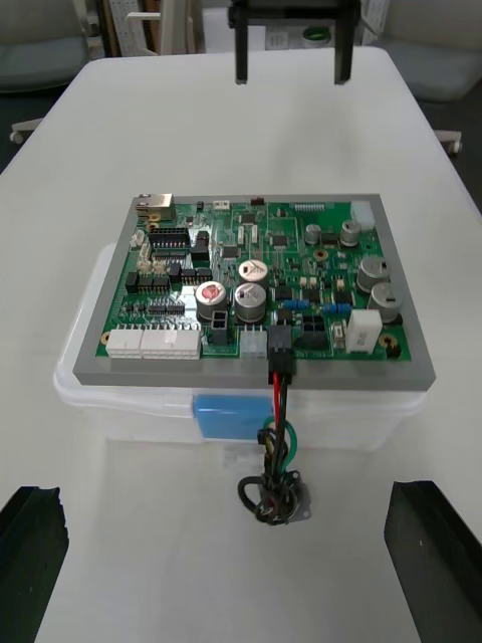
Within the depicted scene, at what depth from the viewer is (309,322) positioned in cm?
21.4

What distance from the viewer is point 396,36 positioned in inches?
63.59

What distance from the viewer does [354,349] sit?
0.688 feet

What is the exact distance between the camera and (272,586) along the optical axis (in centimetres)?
27.5

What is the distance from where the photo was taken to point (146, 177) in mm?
616

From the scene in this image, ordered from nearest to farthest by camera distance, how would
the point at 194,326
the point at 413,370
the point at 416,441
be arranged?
the point at 413,370 → the point at 194,326 → the point at 416,441

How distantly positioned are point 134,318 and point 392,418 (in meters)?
0.183

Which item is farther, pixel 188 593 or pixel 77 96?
pixel 77 96

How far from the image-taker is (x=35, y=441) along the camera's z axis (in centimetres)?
35.7

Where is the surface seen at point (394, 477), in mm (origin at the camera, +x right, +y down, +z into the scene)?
(127, 128, 317)

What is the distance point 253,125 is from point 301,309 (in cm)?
57.7

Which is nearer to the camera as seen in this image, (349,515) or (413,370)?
(413,370)

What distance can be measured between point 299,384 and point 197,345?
0.192ft

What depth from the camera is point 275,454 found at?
0.204 meters

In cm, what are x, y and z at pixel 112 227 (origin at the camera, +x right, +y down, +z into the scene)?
(-17.2, -12.8, 54.4)

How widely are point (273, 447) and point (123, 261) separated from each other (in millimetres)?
157

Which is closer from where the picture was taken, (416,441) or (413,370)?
(413,370)

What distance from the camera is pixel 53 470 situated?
0.339 meters

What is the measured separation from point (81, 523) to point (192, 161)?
53.1 centimetres

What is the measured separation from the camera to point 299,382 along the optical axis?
0.209 m

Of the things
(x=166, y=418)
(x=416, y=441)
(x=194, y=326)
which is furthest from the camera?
(x=416, y=441)

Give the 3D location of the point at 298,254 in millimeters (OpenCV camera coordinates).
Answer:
(41, -43, 262)

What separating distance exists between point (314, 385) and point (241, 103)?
0.709 m
